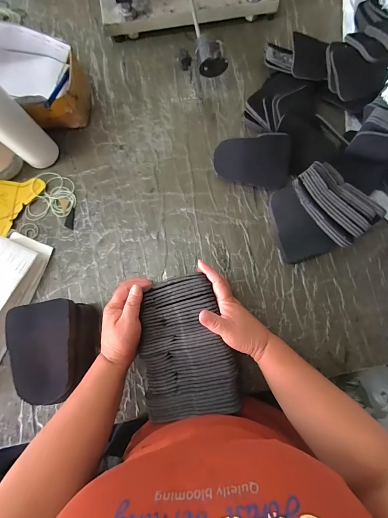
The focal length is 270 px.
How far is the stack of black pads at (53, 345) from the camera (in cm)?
43.7
